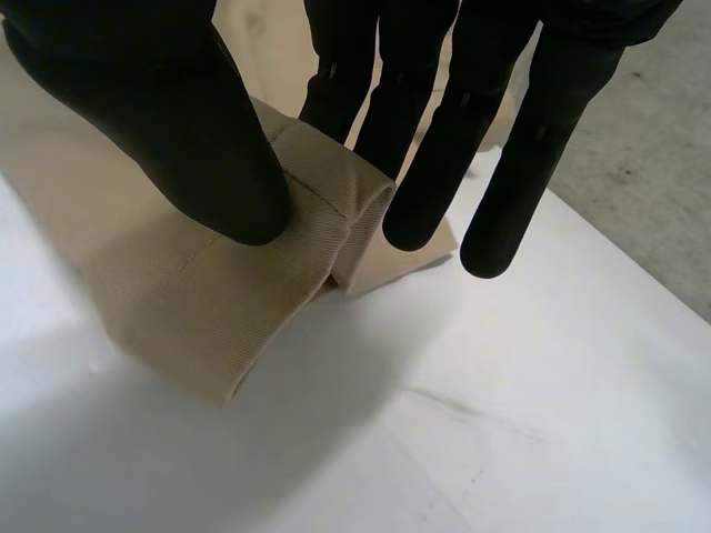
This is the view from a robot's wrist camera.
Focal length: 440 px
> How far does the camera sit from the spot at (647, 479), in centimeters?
23.6cm
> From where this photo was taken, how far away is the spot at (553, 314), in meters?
0.315m
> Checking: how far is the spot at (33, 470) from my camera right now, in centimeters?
13.0cm
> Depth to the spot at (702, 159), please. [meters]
0.492m
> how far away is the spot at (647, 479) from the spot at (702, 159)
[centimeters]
42.1cm
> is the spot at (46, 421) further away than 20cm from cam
no
